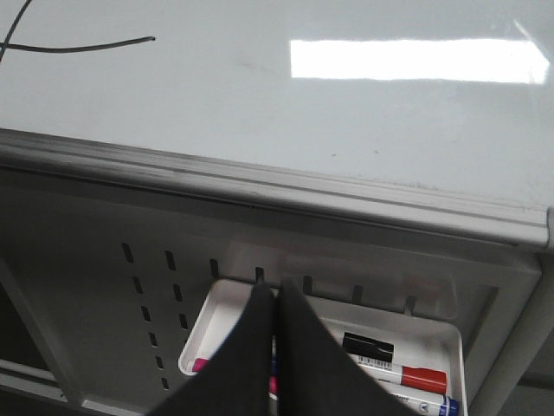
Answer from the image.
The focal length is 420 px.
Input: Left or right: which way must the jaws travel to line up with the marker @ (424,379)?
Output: To bring the tool in line with the marker @ (424,379), nudge it right.
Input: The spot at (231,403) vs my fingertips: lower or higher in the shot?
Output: The spot at (231,403) is lower in the shot.
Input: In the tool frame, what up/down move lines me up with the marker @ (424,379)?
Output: The up/down move of the end effector in its own frame that lines it up with the marker @ (424,379) is 159 mm down.
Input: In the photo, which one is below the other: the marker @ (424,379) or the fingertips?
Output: In the photo, the marker @ (424,379) is below the fingertips.
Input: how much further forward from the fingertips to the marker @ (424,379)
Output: Moving straight along its axis, the tool tip reaches the level of the marker @ (424,379) after 144 mm.
